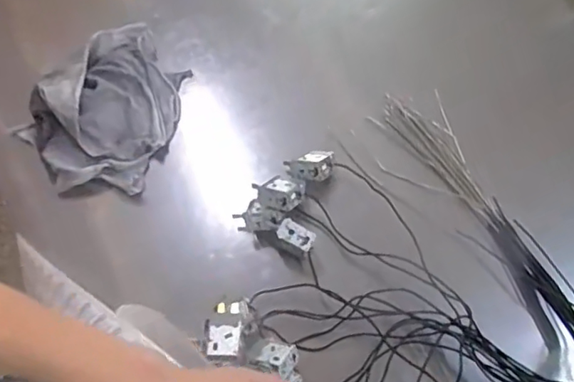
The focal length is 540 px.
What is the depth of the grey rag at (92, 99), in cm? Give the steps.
Edge pixels: (59, 194), (182, 71)
True span ≈ 20.9 cm
Apparent span = √((182 − 59)² + (194 − 71)²) = 174 px
Distance = focal length × true span ÷ apparent span = 540 × 20.9 ÷ 174 = 64.9 cm
